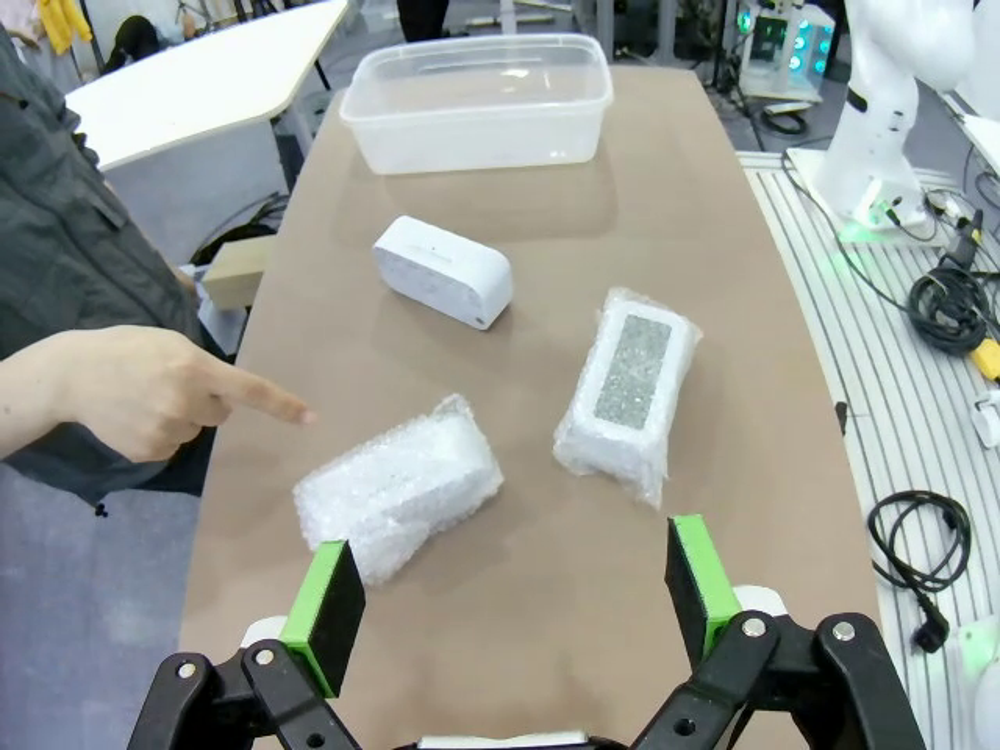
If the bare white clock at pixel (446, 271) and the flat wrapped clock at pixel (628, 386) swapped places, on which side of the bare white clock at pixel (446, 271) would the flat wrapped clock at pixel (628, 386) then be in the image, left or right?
left

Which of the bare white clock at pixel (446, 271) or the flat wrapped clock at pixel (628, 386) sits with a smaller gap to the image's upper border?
the bare white clock

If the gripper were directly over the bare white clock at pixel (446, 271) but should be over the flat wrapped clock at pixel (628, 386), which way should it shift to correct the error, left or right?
right

